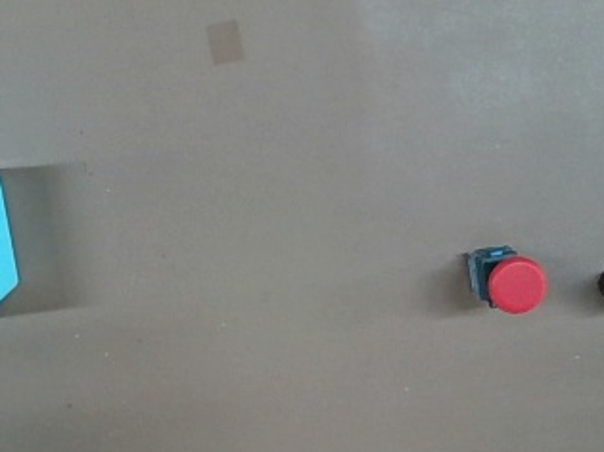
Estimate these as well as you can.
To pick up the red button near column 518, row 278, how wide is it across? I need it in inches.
That'd be about 1.5 in.
